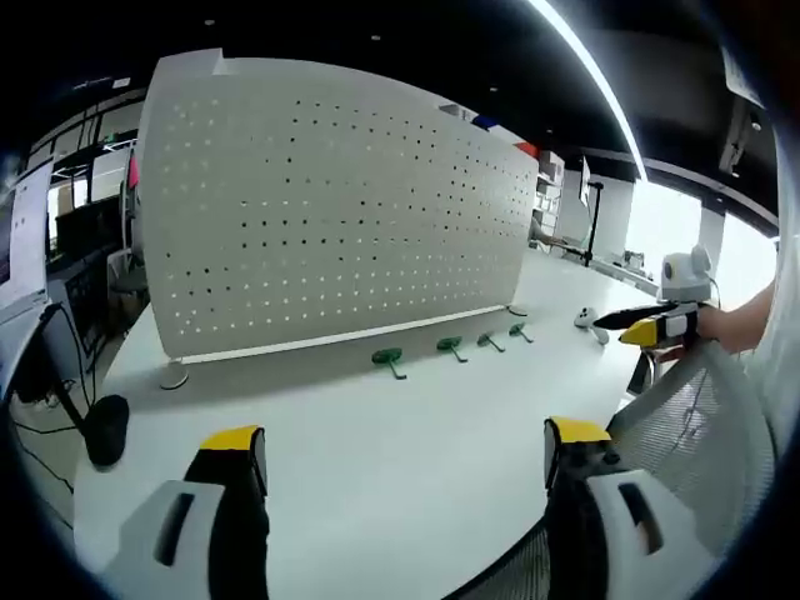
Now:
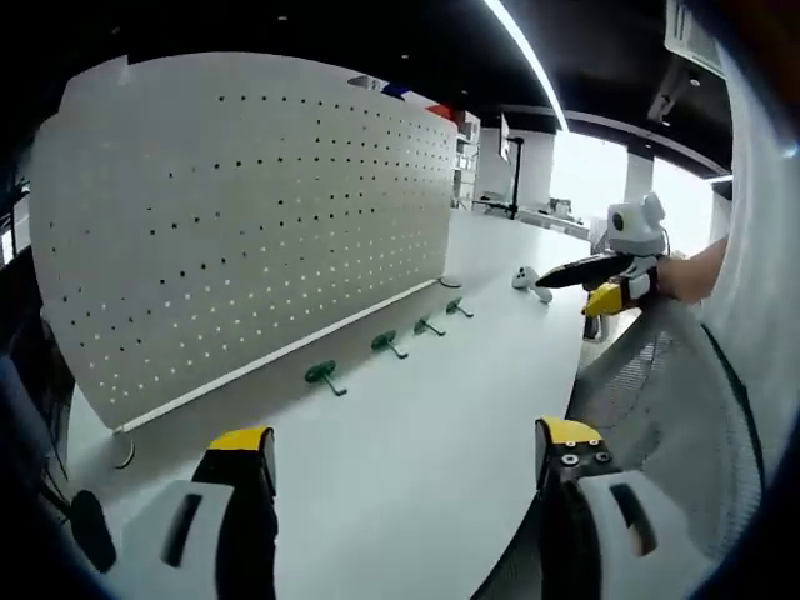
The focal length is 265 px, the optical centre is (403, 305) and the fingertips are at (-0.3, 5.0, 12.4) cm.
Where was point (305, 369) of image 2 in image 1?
[373, 350]
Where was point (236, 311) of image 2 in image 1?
[306, 289]
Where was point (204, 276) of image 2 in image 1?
[282, 252]
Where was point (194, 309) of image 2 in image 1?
[267, 277]
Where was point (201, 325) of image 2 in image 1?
[271, 293]
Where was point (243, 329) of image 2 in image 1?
[308, 306]
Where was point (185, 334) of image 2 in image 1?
[254, 297]
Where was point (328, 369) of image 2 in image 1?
[394, 355]
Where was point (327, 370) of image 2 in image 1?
[393, 356]
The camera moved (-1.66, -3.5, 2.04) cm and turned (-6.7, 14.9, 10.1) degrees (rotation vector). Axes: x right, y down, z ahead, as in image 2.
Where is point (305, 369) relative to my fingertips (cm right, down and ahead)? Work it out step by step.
Match in image 1: (373, 350)
Lens distortion: too large to triangulate
Estimated depth ≈ 32.7 cm
Right of the camera ≈ -13.0 cm
Down from the camera ≈ 8.4 cm
From the fingertips = (right, down, depth) − fingertips = (-13.0, 8.4, 32.7) − (-0.3, 5.0, 12.4) = (-12.7, 3.4, 20.3) cm
Would the fingertips close on that exact spot? no
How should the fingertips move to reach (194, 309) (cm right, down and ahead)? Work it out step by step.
Match in image 1: (267, 277)
Lens distortion: too large to triangulate
Estimated depth ≈ 22.5 cm
Right of the camera ≈ -23.1 cm
Down from the camera ≈ 0.4 cm
From the fingertips = (right, down, depth) − fingertips = (-23.1, 0.4, 22.5) − (-0.3, 5.0, 12.4) = (-22.8, -4.6, 10.1) cm
Would the fingertips close on that exact spot? no
